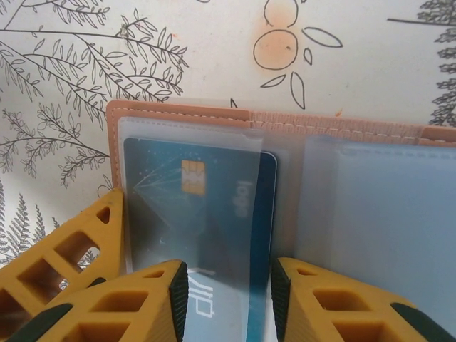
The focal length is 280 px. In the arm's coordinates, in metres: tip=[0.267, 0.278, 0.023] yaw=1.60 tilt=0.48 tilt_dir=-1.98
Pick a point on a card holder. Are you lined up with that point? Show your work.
Card holder: pixel (179, 114)
Where the gripper would land: (234, 267)
Offset right in the picture ≈ -0.024 m
Offset up in the picture ≈ 0.051 m
Picture right, in the arm's axes = (cos(yaw), sin(yaw)) = (cos(1.60), sin(1.60)) = (-0.029, 1.000)
Picture up, in the arm's axes = (-sin(yaw), cos(yaw)) = (-1.000, -0.029)
Move = offset right * picture right + offset up * picture up = -0.024 * (-0.029, 1.000) + 0.051 * (-1.000, -0.029) = (-0.050, -0.025) m
New position = tip + move = (0.267, 0.278) + (-0.050, -0.025) = (0.217, 0.253) m
Distance to move = sqrt((-0.050)^2 + (-0.025)^2) = 0.056 m
Lined up (within 0.02 m)? 0.056 >= 0.02, so no
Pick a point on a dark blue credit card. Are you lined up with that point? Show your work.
Dark blue credit card: pixel (228, 193)
Where the gripper would land: (234, 267)
Offset right in the picture ≈ -0.003 m
Offset up in the picture ≈ 0.026 m
Picture right, in the arm's axes = (cos(yaw), sin(yaw)) = (cos(1.60), sin(1.60)) = (-0.029, 1.000)
Picture up, in the arm's axes = (-sin(yaw), cos(yaw)) = (-1.000, -0.029)
Move = offset right * picture right + offset up * picture up = -0.003 * (-0.029, 1.000) + 0.026 * (-1.000, -0.029) = (-0.026, -0.004) m
New position = tip + move = (0.267, 0.278) + (-0.026, -0.004) = (0.241, 0.274) m
Distance to move = sqrt((-0.026)^2 + (-0.004)^2) = 0.026 m
Lined up (within 0.02 m)? 0.026 >= 0.02, so no
